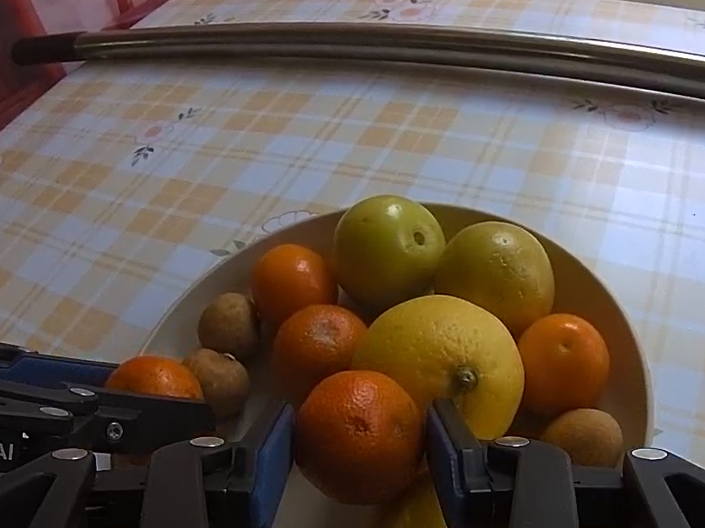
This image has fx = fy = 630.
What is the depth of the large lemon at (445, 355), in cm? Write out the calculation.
True size ~ 5.1 cm
Opposite edges: (375, 320), (522, 393)
Apparent size = sqrt((522 - 375)**2 + (393 - 320)**2) = 164 px
Distance from the camera = focal length * true size / apparent size = 630 * 5.1 / 164 = 19.6 cm
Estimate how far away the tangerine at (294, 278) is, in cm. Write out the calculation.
True size ~ 3.4 cm
Opposite edges: (253, 297), (327, 264)
Apparent size = sqrt((327 - 253)**2 + (297 - 264)**2) = 81 px
Distance from the camera = focal length * true size / apparent size = 630 * 3.4 / 81 = 26.4 cm
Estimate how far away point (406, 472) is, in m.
0.138
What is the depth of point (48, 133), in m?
0.474
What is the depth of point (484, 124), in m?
0.362
